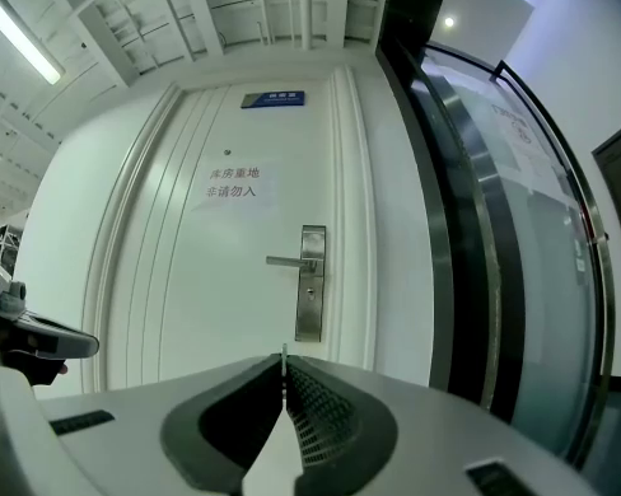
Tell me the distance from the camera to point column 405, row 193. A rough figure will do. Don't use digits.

six hundred twenty-eight millimetres

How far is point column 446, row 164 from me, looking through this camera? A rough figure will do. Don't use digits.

five hundred sixty-nine millimetres

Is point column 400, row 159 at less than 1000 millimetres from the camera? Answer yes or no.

yes

